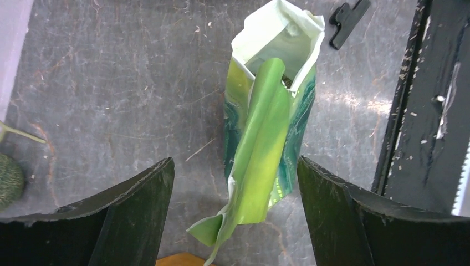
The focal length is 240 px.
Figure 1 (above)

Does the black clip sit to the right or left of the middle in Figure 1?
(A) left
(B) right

(B) right

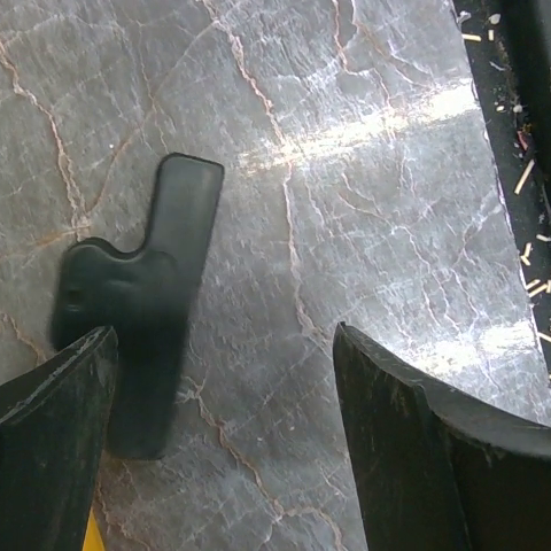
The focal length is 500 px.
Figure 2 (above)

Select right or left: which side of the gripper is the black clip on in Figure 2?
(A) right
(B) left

(B) left

